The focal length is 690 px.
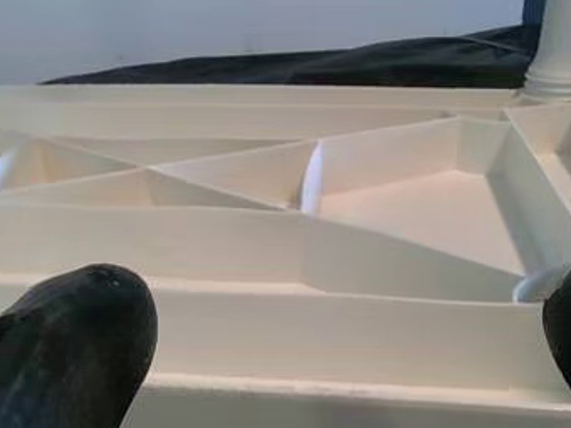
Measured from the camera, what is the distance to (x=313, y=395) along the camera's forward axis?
179 millimetres

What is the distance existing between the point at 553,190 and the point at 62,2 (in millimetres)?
491

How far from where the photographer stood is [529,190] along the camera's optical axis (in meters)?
0.320

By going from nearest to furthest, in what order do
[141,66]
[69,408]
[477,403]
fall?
1. [69,408]
2. [477,403]
3. [141,66]

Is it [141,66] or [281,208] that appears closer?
[281,208]

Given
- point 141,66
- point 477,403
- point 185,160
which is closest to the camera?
point 477,403

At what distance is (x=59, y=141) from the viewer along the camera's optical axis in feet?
1.183

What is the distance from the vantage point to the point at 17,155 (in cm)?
35.0

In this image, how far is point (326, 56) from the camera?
698 mm

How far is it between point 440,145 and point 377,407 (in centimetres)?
24.0

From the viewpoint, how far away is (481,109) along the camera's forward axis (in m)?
0.409

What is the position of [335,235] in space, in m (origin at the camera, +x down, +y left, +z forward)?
(0.009, -0.019, 0.262)

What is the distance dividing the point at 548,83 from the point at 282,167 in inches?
7.62

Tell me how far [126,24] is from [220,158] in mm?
373

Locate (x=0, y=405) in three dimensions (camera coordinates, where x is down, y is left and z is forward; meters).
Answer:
(0.018, 0.026, 0.063)

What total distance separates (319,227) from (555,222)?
98 millimetres

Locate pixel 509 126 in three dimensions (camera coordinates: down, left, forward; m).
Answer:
(-0.049, -0.126, 0.382)

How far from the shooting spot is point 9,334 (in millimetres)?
71

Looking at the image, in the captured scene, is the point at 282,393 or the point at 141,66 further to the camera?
the point at 141,66

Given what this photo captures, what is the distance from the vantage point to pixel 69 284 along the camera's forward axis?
0.283ft

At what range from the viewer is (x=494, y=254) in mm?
285

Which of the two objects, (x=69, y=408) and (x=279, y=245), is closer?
(x=69, y=408)

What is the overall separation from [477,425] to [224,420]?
2.68 inches
